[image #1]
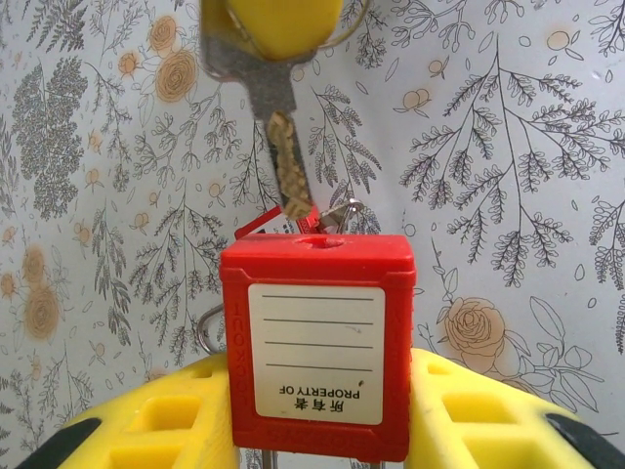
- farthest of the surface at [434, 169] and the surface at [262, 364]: surface at [434, 169]
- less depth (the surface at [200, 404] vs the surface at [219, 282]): surface at [200, 404]
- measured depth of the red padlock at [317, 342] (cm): 7.4
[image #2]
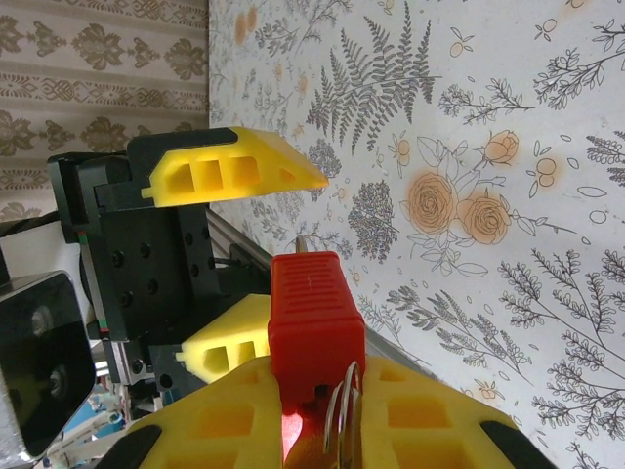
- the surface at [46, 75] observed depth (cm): 58.1
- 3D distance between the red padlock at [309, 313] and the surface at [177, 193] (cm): 7.9
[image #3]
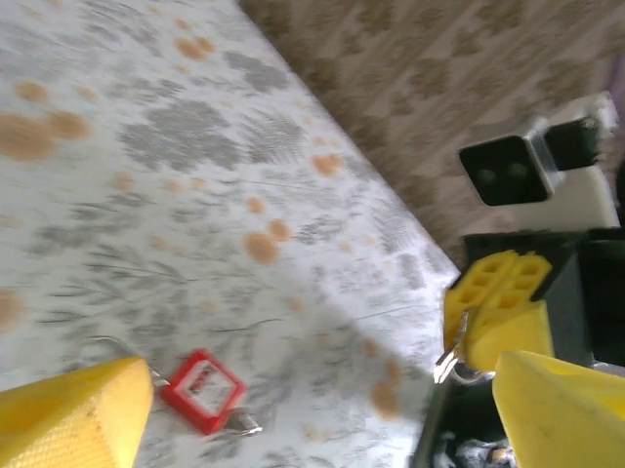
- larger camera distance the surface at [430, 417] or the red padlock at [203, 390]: surface at [430, 417]
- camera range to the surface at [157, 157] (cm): 36.8
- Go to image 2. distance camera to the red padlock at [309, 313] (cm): 8.2
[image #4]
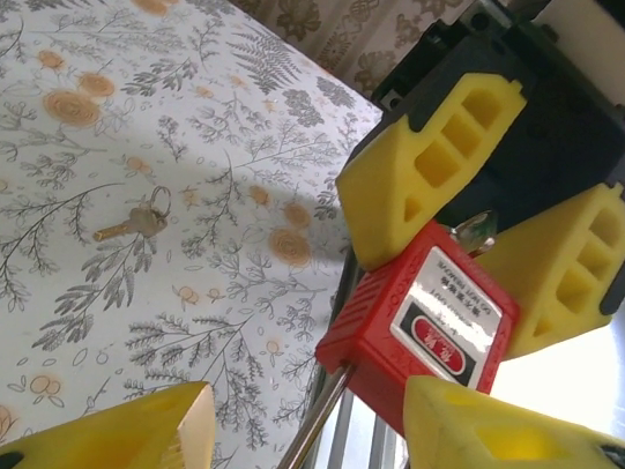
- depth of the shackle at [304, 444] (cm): 8.8
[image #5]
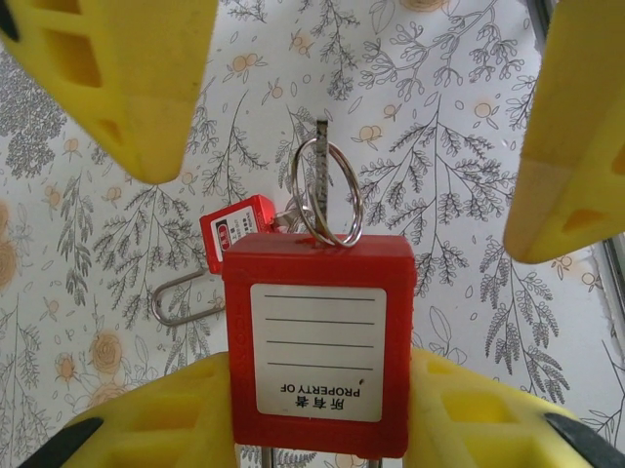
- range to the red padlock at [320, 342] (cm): 7.6
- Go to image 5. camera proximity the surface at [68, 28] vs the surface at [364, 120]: surface at [68, 28]
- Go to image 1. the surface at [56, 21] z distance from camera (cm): 34.7
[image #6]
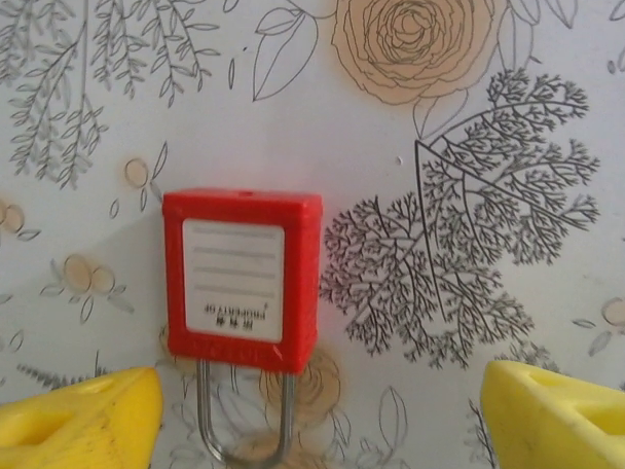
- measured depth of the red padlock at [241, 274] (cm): 10.0
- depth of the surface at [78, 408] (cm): 7.2
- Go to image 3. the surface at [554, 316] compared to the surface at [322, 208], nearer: surface at [554, 316]
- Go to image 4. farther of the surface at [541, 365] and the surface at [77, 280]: surface at [541, 365]
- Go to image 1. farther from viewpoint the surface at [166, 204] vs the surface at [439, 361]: surface at [166, 204]
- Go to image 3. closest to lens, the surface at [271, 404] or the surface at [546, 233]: surface at [546, 233]
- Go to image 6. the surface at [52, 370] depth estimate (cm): 14.7
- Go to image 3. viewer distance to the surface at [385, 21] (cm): 63.1
